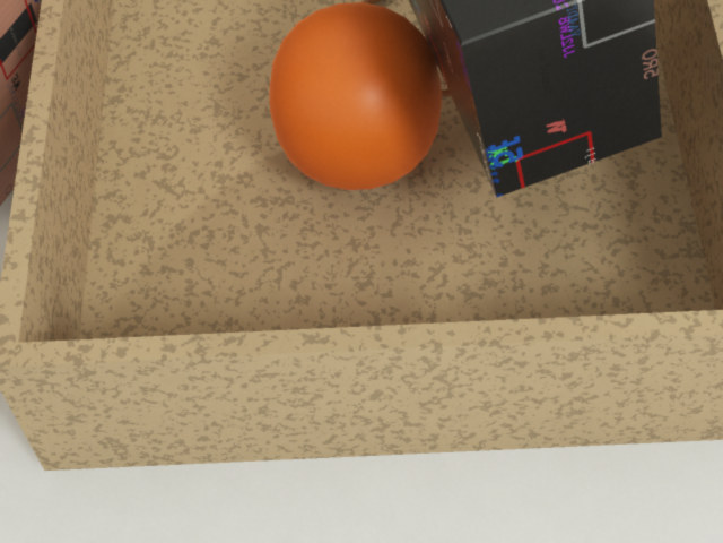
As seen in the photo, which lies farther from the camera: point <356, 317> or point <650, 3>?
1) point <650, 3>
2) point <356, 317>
2
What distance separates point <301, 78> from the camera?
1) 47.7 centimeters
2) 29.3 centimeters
1
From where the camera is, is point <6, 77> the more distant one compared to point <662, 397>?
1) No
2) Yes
2
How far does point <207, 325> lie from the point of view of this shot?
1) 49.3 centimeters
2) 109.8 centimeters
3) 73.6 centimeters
1
